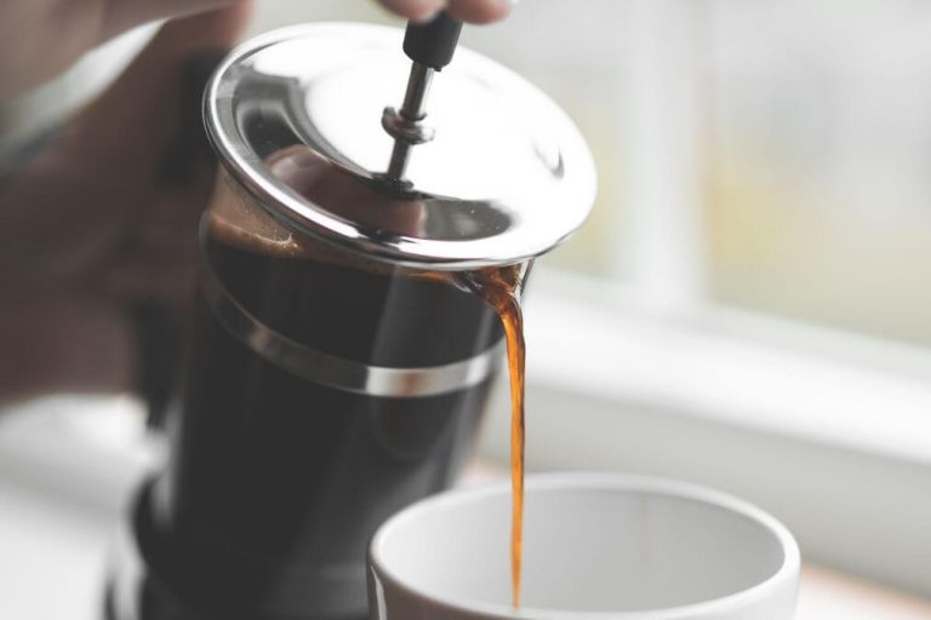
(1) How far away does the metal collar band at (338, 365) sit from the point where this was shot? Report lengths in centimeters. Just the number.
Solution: 45.9
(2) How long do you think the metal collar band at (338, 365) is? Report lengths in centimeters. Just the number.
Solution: 7.0
